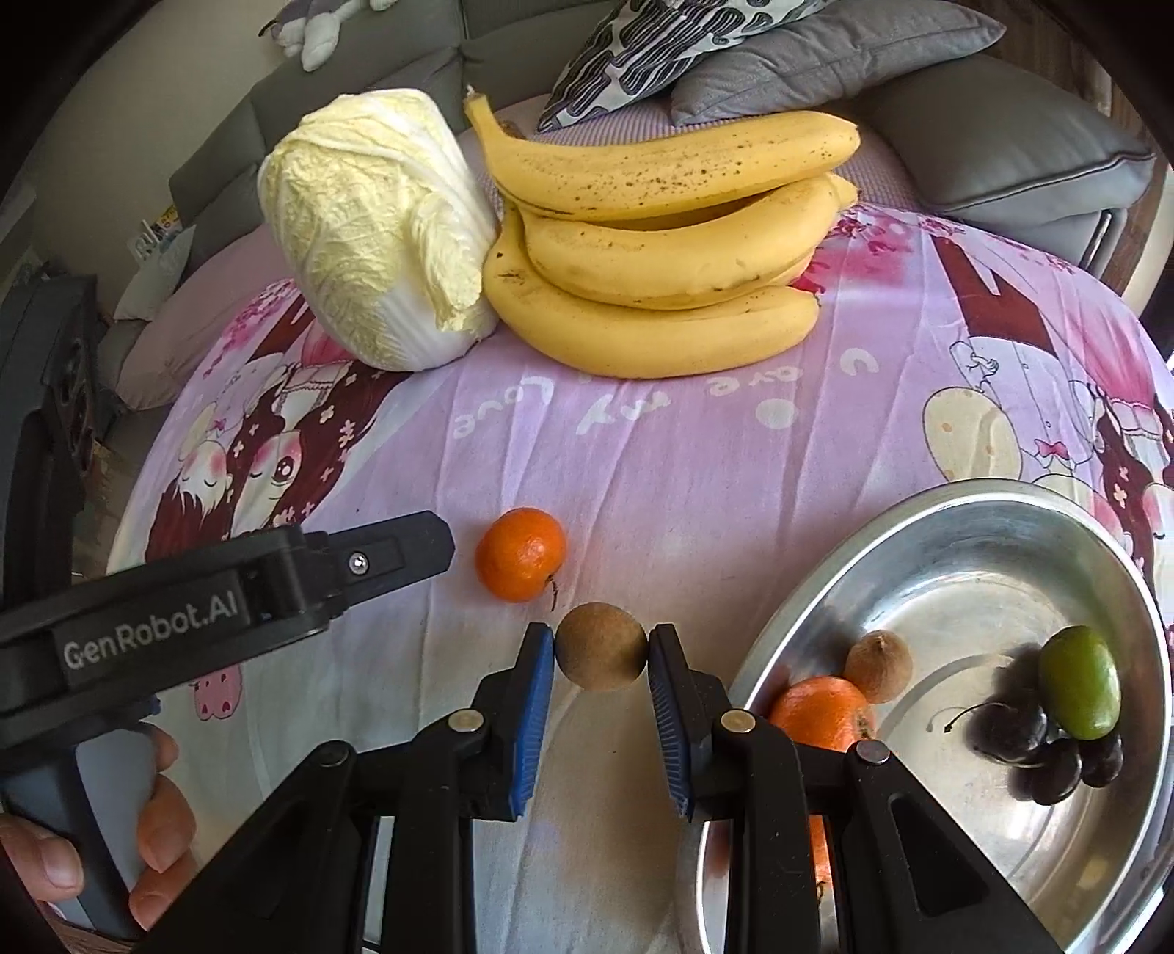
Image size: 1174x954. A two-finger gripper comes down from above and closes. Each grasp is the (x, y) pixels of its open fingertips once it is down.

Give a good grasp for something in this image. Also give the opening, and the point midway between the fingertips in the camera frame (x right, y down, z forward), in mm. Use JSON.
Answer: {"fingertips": [[490, 514], [580, 608]], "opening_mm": 57, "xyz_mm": [-25, 16, 174]}

